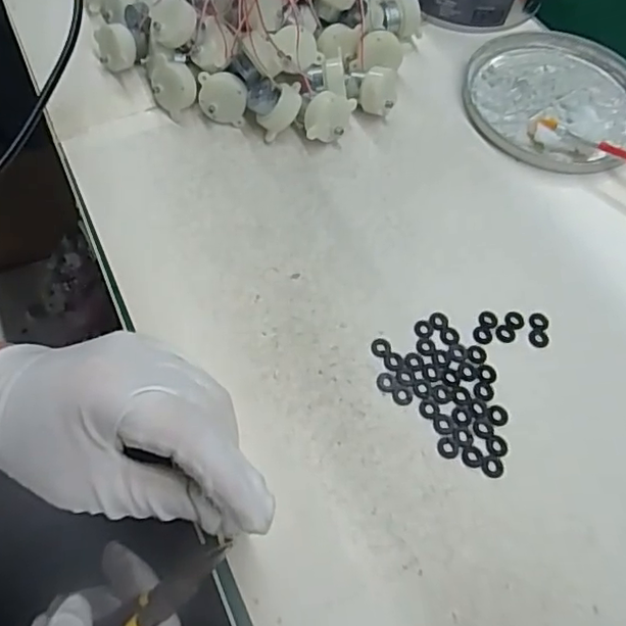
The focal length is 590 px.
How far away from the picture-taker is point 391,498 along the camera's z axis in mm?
304

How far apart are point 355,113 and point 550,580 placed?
0.935 ft

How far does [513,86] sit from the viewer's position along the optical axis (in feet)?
1.419

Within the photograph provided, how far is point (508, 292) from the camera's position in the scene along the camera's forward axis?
35.7cm

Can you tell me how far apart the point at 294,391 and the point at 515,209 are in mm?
189

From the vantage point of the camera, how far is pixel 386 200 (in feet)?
1.252

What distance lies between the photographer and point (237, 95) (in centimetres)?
37.6

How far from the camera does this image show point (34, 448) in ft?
0.855

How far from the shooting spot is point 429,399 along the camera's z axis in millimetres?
326

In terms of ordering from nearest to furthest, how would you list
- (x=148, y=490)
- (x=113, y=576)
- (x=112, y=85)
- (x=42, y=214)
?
1. (x=148, y=490)
2. (x=113, y=576)
3. (x=112, y=85)
4. (x=42, y=214)

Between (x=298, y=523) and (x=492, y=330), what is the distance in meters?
0.148

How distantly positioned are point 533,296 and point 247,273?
16.7 centimetres

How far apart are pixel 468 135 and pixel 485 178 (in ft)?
0.118

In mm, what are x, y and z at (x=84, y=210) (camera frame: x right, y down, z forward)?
(-143, -64, 355)

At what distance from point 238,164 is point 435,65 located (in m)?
0.172

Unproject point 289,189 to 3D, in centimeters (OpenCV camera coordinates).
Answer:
(-1.5, -8.1, 37.7)

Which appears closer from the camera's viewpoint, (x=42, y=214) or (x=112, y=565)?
(x=112, y=565)

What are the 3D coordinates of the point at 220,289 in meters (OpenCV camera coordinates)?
(-0.054, -0.015, 0.341)

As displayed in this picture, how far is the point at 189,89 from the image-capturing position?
15.03 inches

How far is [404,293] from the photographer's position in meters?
0.353

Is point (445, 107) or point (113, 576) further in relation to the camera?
point (445, 107)

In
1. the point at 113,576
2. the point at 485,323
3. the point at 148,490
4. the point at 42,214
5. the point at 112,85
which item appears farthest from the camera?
the point at 42,214
